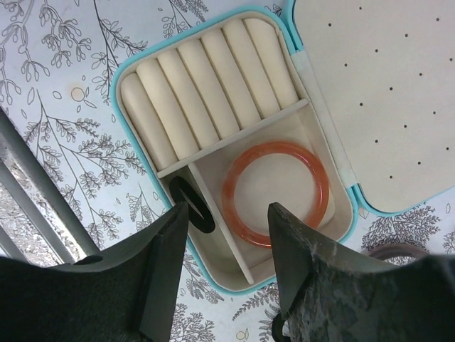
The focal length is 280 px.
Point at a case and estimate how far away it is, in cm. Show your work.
Position in the image: (342, 120)
Edge pixels: (158, 192), (413, 57)
Span in pixels = sqrt((413 - 158)^2 + (192 - 57)^2) = 289 px
Physical span ≈ 17.5 cm
Depth = focal length * physical span / span in pixels = 280 * 17.5 / 289 = 17.0 cm
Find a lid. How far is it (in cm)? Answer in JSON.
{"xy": [381, 56], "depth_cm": 16.7}
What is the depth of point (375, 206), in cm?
18.1
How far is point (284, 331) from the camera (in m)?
0.223
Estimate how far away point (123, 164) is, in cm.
19.6
